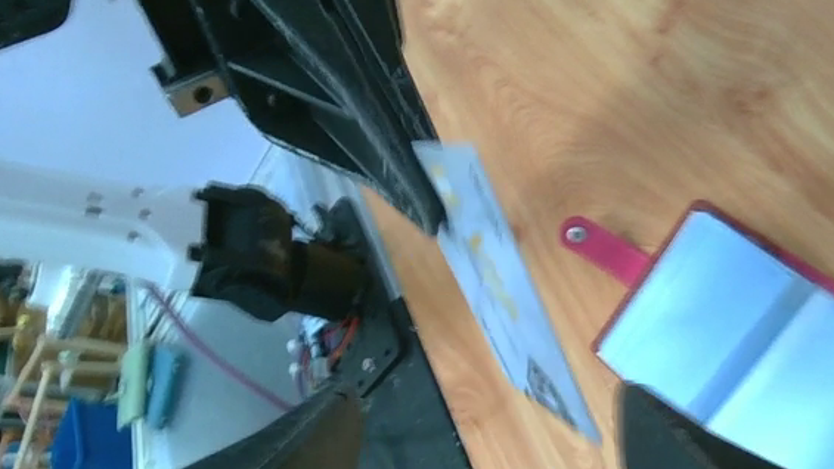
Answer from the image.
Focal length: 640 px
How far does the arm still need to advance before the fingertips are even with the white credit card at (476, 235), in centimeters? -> 4.1
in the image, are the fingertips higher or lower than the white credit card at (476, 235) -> lower
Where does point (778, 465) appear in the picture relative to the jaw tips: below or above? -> below
